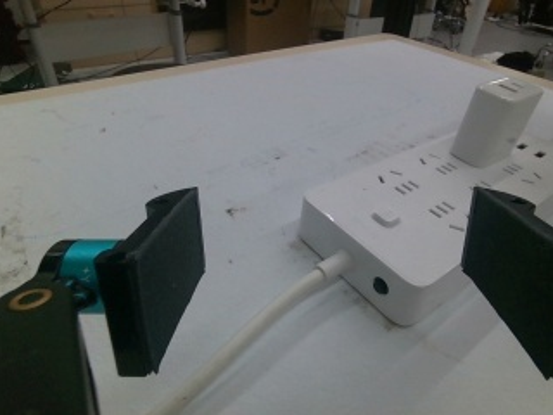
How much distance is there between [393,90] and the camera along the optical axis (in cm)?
43.7

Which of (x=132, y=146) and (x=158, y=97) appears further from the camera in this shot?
(x=158, y=97)

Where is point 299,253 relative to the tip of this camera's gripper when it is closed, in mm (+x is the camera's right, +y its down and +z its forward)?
(-3, 19, 103)

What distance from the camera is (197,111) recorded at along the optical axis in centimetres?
36.0

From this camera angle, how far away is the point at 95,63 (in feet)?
7.461

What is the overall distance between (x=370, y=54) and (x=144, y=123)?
0.371 metres

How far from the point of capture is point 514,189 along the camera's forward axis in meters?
0.226

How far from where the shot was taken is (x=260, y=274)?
0.202 m

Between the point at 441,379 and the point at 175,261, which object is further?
the point at 441,379

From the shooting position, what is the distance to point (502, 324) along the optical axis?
18.0 cm

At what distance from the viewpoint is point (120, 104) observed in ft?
1.190

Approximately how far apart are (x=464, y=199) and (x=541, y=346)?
157 mm

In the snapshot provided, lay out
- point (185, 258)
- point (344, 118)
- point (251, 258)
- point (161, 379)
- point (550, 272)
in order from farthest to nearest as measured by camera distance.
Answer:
point (344, 118), point (251, 258), point (161, 379), point (185, 258), point (550, 272)

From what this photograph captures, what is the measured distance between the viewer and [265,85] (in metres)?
0.423

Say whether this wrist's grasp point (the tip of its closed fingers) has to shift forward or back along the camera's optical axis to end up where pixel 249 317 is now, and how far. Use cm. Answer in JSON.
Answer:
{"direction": "forward", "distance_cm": 6.7}

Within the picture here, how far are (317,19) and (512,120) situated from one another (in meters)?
3.011

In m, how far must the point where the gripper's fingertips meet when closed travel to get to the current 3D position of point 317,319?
0.082

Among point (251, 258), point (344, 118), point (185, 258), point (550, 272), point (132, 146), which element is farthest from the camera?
point (344, 118)

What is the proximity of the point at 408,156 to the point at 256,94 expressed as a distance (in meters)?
0.207

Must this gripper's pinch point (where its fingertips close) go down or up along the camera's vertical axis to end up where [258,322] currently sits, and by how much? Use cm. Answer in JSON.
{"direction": "down", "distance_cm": 4.2}

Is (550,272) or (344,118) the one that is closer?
(550,272)

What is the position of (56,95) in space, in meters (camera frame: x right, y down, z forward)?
(-0.211, -0.107, 0.372)

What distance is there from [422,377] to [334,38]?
3.162 meters

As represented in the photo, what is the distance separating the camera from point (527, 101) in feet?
0.733

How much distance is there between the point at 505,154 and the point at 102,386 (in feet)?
0.898

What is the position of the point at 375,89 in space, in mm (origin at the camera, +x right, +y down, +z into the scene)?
(118, -140, 436)

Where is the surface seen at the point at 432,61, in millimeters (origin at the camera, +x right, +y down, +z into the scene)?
(234, -219, 545)
